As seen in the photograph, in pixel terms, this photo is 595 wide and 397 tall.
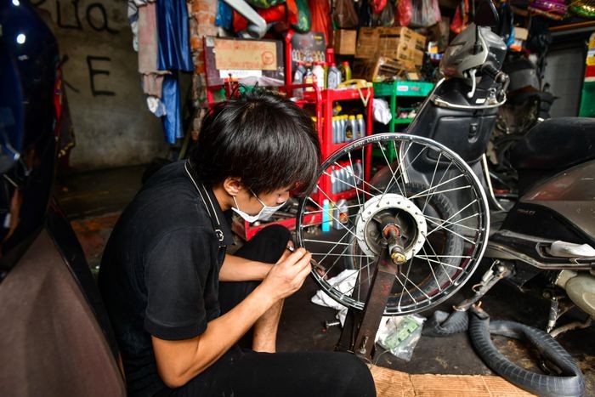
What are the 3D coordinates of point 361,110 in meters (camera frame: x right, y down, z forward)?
(0.68, -0.92, 3.56)

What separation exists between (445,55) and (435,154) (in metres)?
0.67

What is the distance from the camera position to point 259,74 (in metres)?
3.30

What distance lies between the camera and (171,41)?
3051 millimetres

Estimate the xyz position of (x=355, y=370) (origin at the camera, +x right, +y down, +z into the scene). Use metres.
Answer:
(0.15, 0.45, 0.89)

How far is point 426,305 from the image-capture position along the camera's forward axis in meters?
1.50

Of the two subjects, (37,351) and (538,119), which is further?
(538,119)

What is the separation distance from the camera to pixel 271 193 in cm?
96

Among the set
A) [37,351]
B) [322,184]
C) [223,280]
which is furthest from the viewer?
[322,184]

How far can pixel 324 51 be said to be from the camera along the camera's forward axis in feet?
12.5

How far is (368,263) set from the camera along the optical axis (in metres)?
1.60

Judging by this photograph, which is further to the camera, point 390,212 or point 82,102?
point 82,102

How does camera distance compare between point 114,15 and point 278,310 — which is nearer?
point 278,310

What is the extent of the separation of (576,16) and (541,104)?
175cm

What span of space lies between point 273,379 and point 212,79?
2705 millimetres

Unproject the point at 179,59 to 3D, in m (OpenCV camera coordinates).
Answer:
(-1.09, -1.29, 3.12)

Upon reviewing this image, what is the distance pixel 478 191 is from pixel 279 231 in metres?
0.87

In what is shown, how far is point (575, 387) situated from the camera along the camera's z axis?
1.27 meters

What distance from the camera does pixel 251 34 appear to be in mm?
3197

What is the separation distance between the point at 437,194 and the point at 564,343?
93cm

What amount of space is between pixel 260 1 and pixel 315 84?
101 cm

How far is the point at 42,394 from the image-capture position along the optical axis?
0.53 metres

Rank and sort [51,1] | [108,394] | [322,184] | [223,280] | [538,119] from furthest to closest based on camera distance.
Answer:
[51,1], [538,119], [322,184], [223,280], [108,394]
